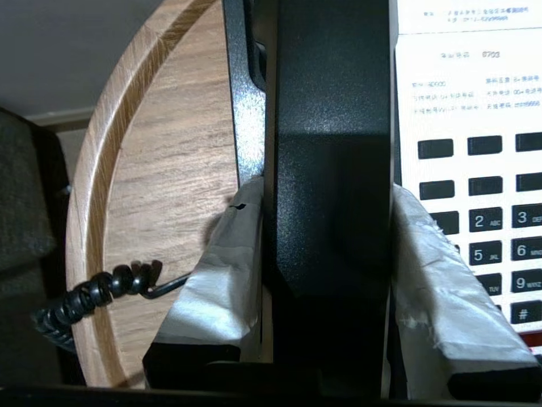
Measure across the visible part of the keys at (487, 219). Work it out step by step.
True span ≈ 1.7 cm
Opposite edges: (469, 221), (502, 218)
Span in pixels = √((502 - 469)² + (221 - 218)²) = 33 px
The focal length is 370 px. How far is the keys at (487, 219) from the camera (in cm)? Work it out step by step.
Depth = focal length · true span / span in pixels = 370 · 1.7 / 33 = 19.1 cm
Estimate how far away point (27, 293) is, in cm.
59.7
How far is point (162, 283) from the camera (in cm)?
20.4
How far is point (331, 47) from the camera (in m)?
0.093
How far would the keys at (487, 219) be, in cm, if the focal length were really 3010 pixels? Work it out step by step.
Depth = focal length · true span / span in pixels = 3010 · 1.7 / 33 = 155.1 cm
